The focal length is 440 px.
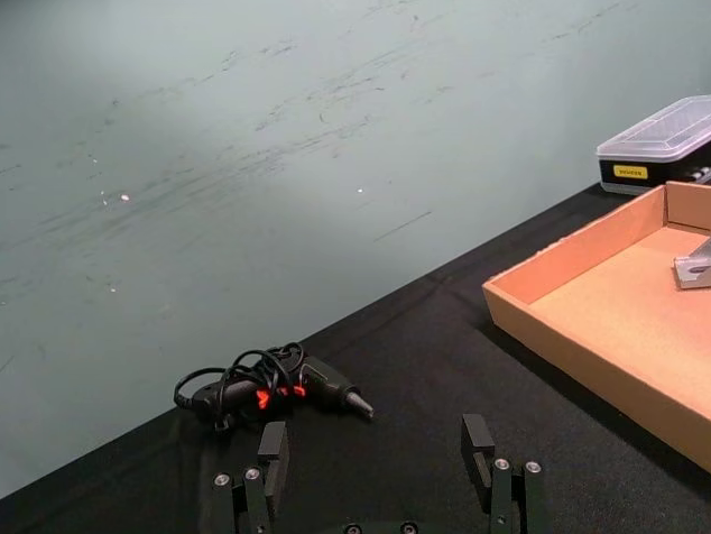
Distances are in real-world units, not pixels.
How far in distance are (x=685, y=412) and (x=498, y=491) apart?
0.12m

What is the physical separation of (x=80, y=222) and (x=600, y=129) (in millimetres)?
890

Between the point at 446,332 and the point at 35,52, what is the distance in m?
0.59

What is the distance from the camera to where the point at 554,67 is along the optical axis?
0.75 meters

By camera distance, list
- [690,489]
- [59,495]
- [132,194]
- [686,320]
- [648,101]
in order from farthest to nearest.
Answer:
[648,101] → [132,194] → [59,495] → [686,320] → [690,489]

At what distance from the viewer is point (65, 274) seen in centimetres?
62.4

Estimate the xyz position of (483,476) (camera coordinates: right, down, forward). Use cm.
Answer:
(4.6, 7.4, 15.7)

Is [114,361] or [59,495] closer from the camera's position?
[59,495]

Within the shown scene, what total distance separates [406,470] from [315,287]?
1.605 ft

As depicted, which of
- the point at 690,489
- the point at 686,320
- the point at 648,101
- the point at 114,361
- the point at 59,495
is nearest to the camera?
the point at 690,489

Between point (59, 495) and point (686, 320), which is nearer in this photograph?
point (686, 320)

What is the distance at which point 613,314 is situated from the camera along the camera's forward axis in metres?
0.32

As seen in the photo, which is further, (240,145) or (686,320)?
(240,145)

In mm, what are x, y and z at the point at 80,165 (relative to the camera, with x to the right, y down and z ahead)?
(-370, -137, 588)

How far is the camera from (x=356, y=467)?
29.2 cm

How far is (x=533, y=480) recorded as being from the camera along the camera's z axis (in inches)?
5.84

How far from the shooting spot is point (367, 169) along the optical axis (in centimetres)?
70.7

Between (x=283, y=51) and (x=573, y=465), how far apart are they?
60.1cm

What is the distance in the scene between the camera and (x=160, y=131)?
0.60 meters

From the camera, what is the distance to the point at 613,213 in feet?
1.23

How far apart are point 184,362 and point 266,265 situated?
0.21 m

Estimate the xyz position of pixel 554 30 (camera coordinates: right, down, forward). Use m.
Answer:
(0.334, -0.396, 0.726)

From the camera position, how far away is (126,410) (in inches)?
28.10
